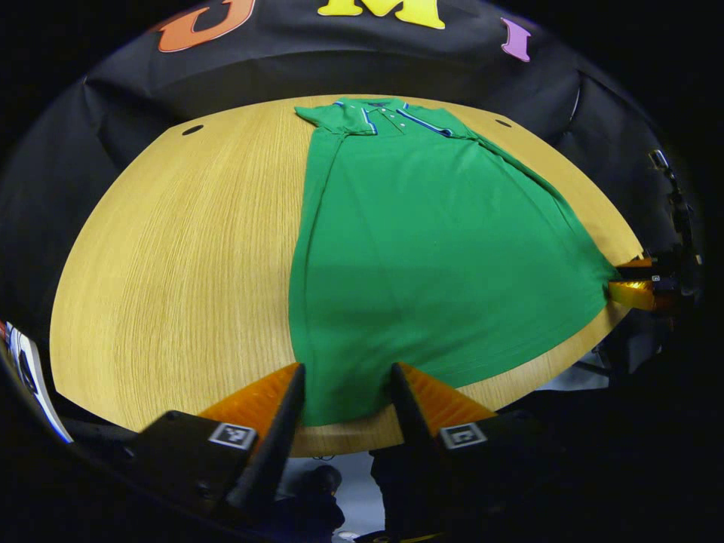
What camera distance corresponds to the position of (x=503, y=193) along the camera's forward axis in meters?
0.24

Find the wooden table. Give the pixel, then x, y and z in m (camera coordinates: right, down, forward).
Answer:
[175, 271], at (-0.159, 0.000, 0.161)

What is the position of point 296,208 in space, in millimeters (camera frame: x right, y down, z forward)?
(-59, -65, 206)

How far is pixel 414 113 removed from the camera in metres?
0.39

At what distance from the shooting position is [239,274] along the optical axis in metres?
0.17

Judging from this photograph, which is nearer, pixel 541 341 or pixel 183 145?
pixel 541 341

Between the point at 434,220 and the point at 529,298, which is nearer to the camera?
the point at 529,298

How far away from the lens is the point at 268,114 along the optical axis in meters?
0.38

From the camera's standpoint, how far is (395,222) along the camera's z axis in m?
0.20

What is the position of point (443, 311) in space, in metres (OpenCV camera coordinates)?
(0.056, 0.030, 0.156)

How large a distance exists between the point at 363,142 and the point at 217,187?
19.8 centimetres

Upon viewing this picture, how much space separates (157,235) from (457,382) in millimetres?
304

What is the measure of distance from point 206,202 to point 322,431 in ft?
0.84

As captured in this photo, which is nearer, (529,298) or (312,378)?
(312,378)

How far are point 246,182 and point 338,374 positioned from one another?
23.5 centimetres

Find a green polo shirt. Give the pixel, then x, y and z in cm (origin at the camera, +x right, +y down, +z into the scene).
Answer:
(431, 249), at (5.5, -2.0, 18.5)

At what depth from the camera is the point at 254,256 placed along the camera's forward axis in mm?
174

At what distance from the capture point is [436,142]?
0.987 feet

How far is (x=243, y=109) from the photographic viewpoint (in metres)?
0.43
